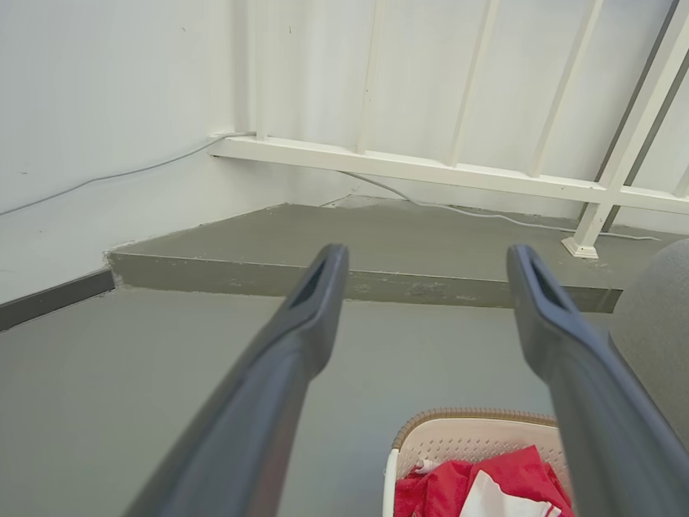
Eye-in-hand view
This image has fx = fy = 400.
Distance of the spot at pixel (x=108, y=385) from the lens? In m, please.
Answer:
0.636 m.
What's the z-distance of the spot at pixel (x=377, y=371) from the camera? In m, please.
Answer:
0.686 m.
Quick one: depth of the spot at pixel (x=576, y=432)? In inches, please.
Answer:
2.5 in.
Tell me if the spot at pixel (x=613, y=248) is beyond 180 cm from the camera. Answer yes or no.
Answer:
No.
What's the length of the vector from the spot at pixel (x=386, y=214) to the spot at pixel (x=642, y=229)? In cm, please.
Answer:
80.5 cm.
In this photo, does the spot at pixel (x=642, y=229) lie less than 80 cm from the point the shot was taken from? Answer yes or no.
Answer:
No.
